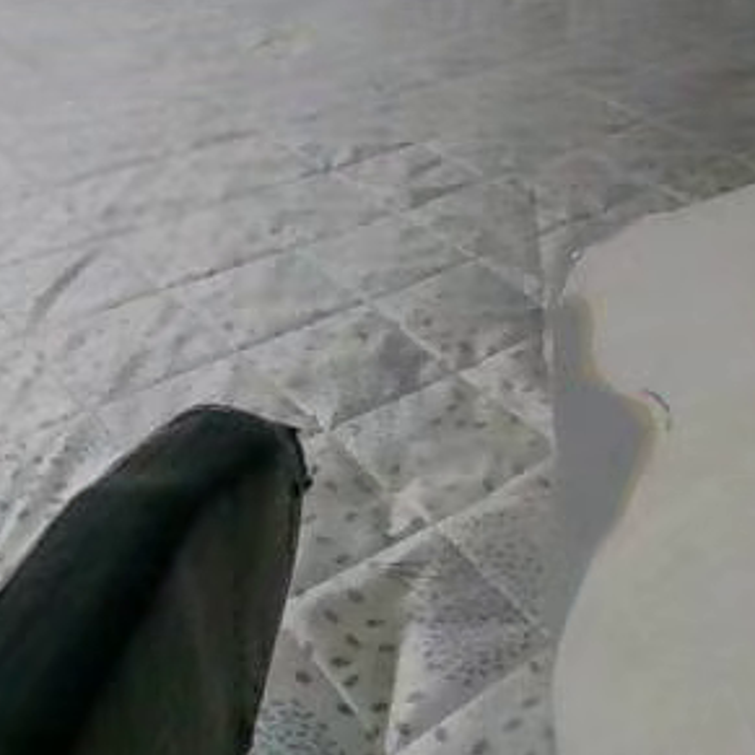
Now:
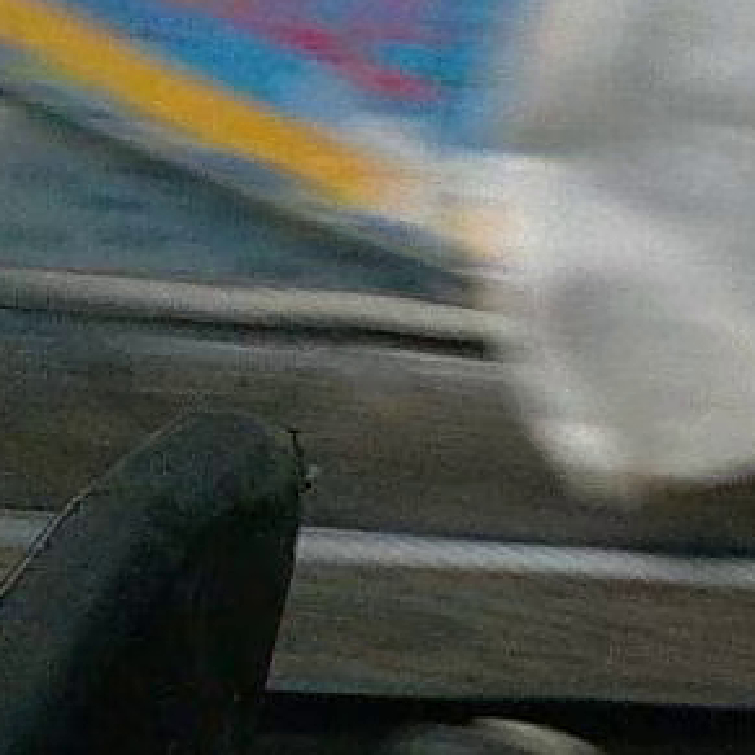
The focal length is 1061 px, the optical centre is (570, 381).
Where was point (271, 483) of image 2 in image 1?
on the gripper
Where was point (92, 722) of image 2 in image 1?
on the gripper
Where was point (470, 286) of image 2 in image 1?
out of view
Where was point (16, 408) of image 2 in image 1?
out of view
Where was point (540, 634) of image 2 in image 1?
out of view
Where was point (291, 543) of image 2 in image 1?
on the gripper
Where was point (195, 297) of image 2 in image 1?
out of view
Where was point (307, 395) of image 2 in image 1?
out of view
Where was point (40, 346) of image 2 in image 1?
out of view
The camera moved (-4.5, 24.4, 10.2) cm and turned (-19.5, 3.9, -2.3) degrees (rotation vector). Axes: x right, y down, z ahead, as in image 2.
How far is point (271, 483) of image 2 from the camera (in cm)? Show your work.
Match in image 1: it moves with the camera, so can't triangulate
Estimated depth ≈ 8.9 cm
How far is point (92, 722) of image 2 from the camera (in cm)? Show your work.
Match in image 1: it moves with the camera, so can't triangulate
Estimated depth ≈ 6.1 cm
